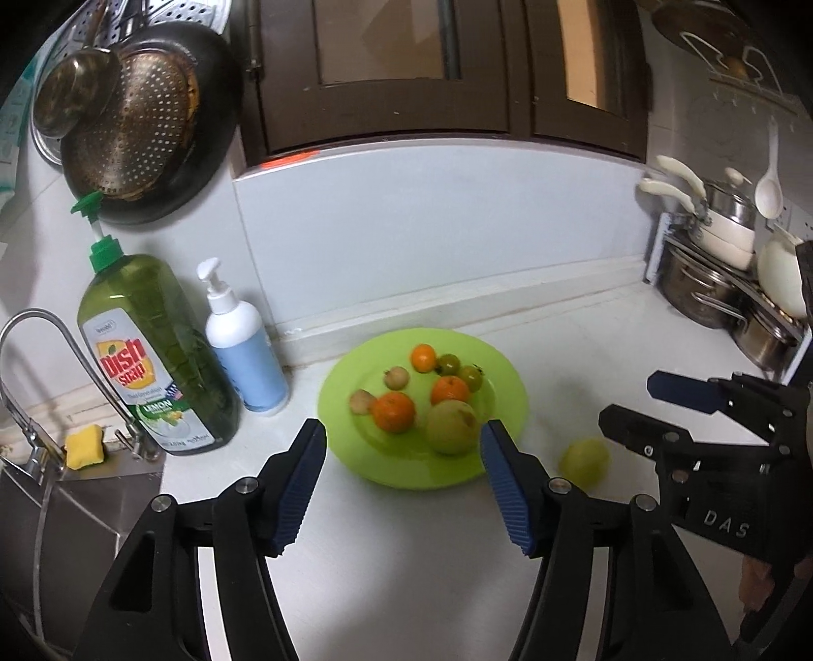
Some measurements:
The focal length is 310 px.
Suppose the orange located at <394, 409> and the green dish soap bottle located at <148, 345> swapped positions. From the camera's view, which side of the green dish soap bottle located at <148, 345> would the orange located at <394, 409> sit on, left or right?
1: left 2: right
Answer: 1
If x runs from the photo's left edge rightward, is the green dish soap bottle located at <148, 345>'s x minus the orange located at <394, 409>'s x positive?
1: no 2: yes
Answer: 1
